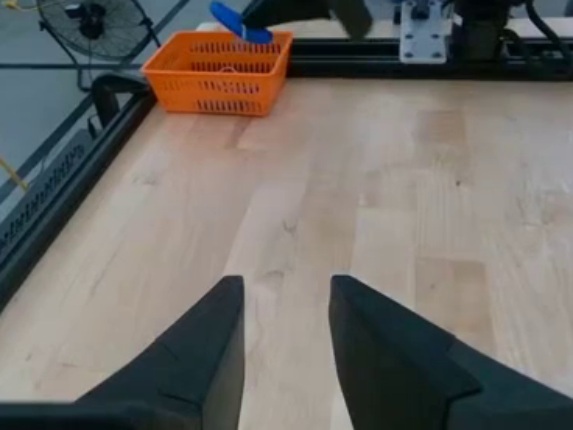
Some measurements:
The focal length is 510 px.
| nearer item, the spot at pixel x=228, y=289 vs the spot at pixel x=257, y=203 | spot at pixel x=228, y=289 |
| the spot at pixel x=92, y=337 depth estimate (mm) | 343 |
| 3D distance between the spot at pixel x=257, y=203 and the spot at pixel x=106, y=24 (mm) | 2321 |
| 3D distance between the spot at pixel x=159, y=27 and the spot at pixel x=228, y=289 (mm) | 3376 |
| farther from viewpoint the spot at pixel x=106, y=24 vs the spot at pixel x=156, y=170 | spot at pixel x=106, y=24 |
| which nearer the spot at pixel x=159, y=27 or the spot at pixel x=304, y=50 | spot at pixel x=304, y=50 |
